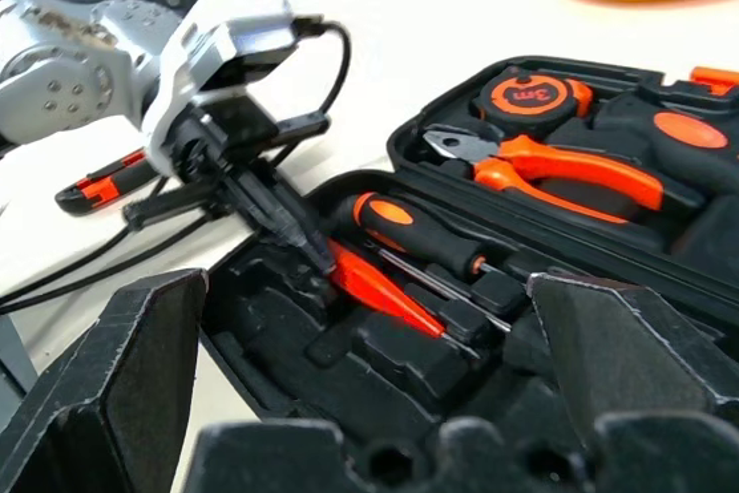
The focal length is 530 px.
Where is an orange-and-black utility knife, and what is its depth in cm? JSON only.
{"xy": [125, 174], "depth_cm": 40.9}
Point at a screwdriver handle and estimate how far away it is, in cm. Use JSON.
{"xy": [400, 226], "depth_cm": 26.5}
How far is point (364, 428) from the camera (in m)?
0.207
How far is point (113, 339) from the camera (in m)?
0.067
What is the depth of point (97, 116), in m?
0.289
